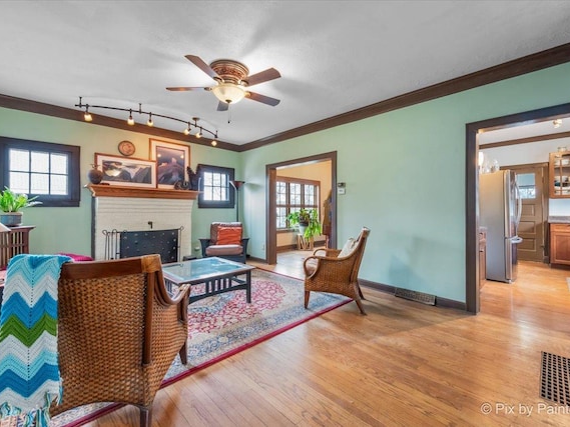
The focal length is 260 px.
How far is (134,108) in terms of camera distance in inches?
156

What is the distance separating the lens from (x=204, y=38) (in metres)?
2.31

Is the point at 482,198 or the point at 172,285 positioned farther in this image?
the point at 482,198

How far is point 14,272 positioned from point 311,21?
2.52m

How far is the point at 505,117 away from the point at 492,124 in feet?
0.39

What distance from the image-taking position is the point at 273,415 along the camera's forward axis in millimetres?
1562

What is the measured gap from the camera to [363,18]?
2136 millimetres

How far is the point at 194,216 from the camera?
560 centimetres

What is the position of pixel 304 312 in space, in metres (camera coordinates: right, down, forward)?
(0.22, 1.15, 3.06)

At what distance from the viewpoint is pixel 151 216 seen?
4.80m

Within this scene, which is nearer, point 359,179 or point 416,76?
point 416,76

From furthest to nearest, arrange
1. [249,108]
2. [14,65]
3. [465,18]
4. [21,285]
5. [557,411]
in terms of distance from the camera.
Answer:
[249,108] > [14,65] > [465,18] > [557,411] > [21,285]

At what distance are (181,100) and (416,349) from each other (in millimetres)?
4042

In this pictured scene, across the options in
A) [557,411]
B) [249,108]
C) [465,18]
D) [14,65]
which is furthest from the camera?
[249,108]

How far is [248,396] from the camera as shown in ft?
5.63

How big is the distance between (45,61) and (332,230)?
428 cm

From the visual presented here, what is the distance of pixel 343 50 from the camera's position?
2.56 metres

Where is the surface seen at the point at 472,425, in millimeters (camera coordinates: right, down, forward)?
(1051, 1195, 1517)

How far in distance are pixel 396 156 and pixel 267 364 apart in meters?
3.10

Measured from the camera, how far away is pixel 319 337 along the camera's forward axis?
2.50 metres

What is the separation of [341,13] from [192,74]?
5.59ft

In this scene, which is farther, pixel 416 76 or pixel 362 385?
pixel 416 76

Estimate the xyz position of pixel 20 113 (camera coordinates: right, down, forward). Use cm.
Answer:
(-379, -144, 365)
